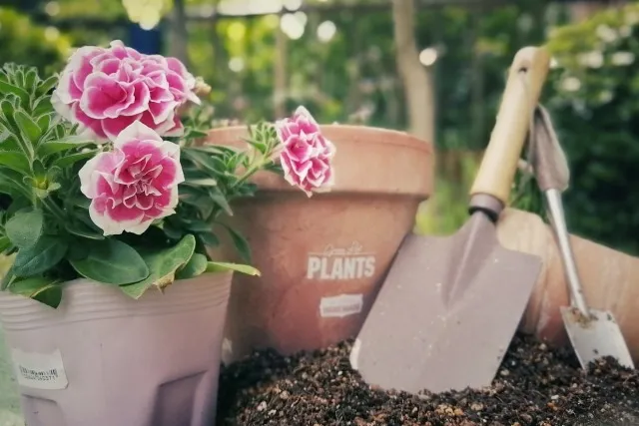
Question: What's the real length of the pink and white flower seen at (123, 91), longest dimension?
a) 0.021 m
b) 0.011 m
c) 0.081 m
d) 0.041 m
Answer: c

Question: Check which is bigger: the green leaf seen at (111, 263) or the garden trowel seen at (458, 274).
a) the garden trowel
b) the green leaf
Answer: a

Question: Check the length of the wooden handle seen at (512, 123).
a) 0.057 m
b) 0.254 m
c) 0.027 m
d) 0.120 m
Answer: d

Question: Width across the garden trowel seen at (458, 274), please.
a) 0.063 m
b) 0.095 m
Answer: b

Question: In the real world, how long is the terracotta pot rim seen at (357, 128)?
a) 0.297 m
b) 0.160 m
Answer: b

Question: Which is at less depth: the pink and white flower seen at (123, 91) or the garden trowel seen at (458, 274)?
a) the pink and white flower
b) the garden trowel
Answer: a

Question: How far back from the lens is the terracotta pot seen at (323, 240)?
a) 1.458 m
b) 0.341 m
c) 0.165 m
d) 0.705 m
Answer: d

